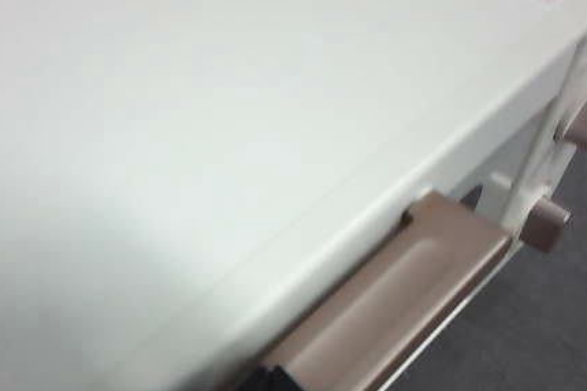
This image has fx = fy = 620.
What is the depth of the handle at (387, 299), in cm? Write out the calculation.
Real size ≈ 2.6 cm
Edges: (357, 271), (430, 339)
Apparent size = √((430 - 357)² + (339 - 271)²) = 100 px
Distance from the camera = focal length · real size / apparent size = 620 · 2.6 / 100 = 16.1 cm
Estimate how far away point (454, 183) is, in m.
0.199
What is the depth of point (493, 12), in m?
0.208
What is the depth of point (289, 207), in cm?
16.3
